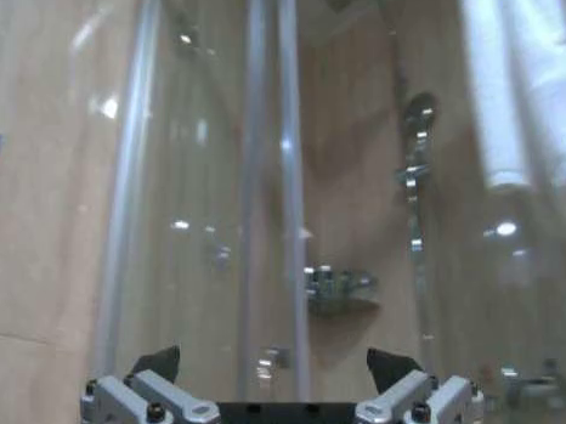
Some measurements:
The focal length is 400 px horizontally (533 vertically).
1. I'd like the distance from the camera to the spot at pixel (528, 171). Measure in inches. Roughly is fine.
22 in
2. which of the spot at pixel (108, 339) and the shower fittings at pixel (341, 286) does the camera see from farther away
The shower fittings at pixel (341, 286)
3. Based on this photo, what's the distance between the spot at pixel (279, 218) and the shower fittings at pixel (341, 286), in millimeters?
765 mm
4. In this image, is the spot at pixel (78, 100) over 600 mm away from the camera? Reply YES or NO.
YES
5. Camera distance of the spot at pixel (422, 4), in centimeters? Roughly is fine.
141 cm
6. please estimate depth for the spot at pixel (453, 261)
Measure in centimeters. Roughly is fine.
115 cm
